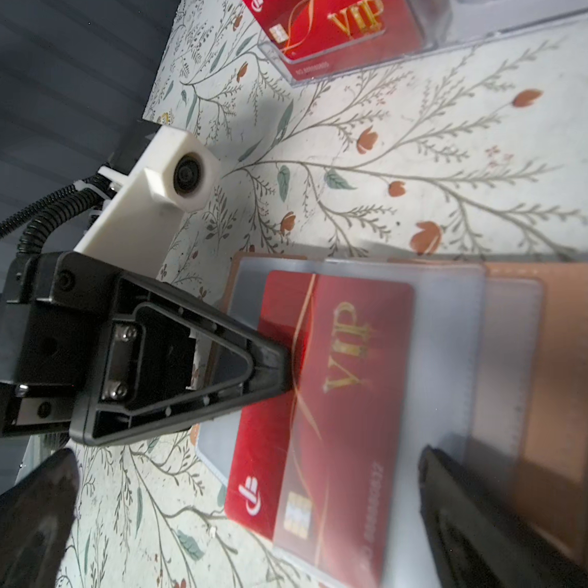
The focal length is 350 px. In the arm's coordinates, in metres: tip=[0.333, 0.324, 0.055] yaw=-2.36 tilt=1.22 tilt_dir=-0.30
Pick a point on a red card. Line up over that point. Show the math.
Red card: pixel (353, 387)
Where the gripper would land: (320, 470)
Error right in the picture ≈ 0.016 m
Error up in the picture ≈ 0.022 m
Picture right, in the arm's axes = (cos(yaw), sin(yaw)) = (cos(-2.36), sin(-2.36)) = (-0.710, -0.704)
Picture up, in the arm's axes = (-sin(yaw), cos(yaw)) = (0.704, -0.710)
Move = error right × picture right + error up × picture up = 0.016 × (-0.710, -0.704) + 0.022 × (0.704, -0.710) = (0.004, -0.027) m
Goal = tip + move = (0.333, 0.324) + (0.004, -0.027) = (0.337, 0.297) m
Length of the move = √(0.004² + (-0.027)²) = 0.027 m
Lined up before the move (within 0.02 m)? 0.027 ≥ 0.02, so no
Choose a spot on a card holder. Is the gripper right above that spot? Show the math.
Card holder: pixel (562, 377)
Where the gripper would land: (320, 470)
Error right in the picture ≈ 0.067 m
Error up in the picture ≈ 0.017 m
Picture right, in the arm's axes = (cos(yaw), sin(yaw)) = (cos(-2.36), sin(-2.36)) = (-0.710, -0.704)
Picture up, in the arm's axes = (-sin(yaw), cos(yaw)) = (0.704, -0.710)
Move = error right × picture right + error up × picture up = 0.067 × (-0.710, -0.704) + 0.017 × (0.704, -0.710) = (-0.036, -0.059) m
Goal = tip + move = (0.333, 0.324) + (-0.036, -0.059) = (0.297, 0.265) m
Length of the move = √((-0.036)² + (-0.059)²) = 0.069 m
Lined up (within 0.02 m)? 0.069 ≥ 0.02, so no
